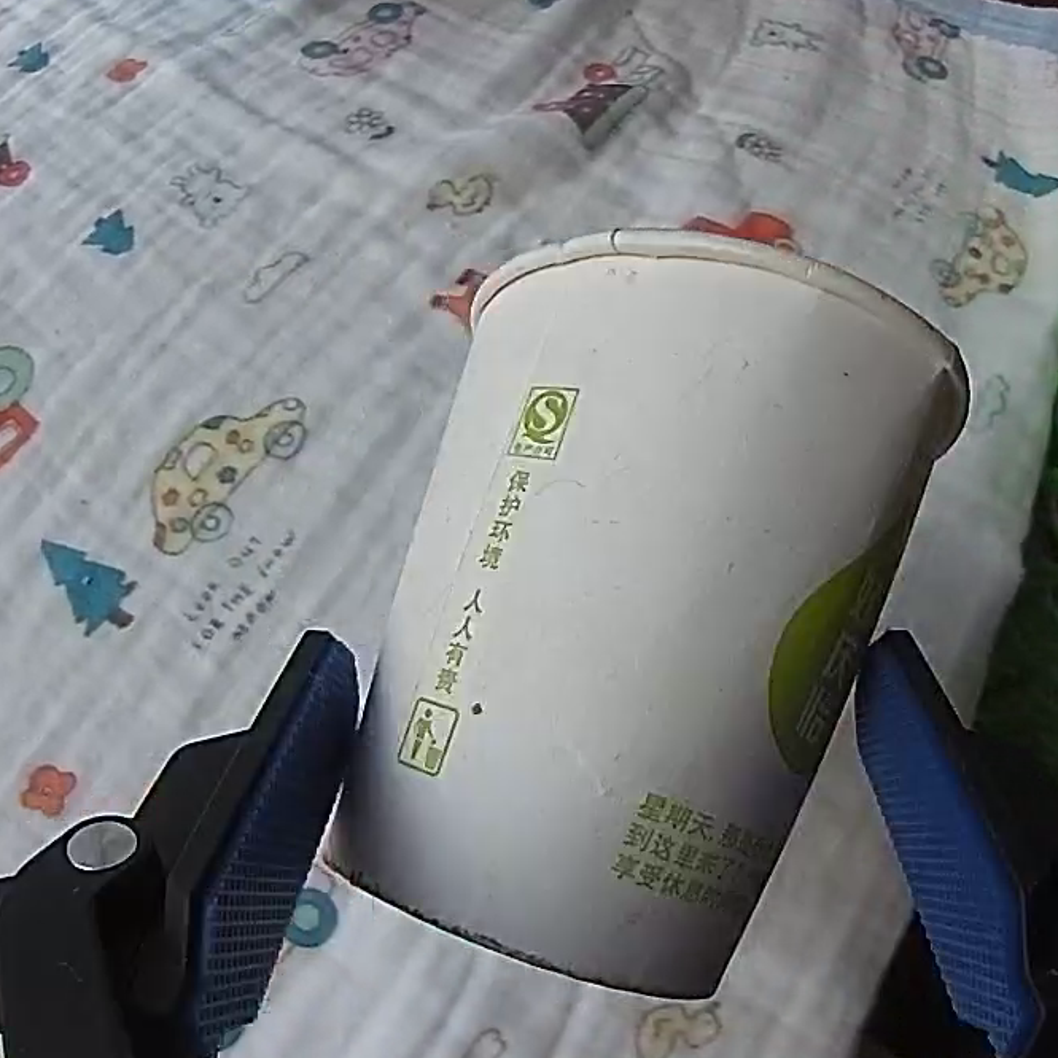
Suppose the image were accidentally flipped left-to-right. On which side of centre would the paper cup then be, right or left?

Left.

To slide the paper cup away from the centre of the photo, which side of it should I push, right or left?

Left.

